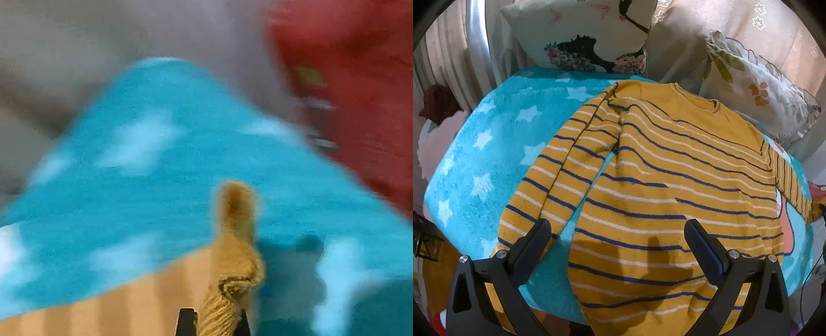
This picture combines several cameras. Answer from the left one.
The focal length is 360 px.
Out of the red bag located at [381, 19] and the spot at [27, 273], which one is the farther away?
The red bag located at [381, 19].
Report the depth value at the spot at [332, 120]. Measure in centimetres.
36.3 centimetres.
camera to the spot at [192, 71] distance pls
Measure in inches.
11.0 inches.
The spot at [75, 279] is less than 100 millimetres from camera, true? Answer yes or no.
No.
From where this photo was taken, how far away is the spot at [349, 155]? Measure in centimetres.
38.6 centimetres.
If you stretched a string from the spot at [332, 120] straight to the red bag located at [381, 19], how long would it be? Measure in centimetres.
13.0 centimetres.
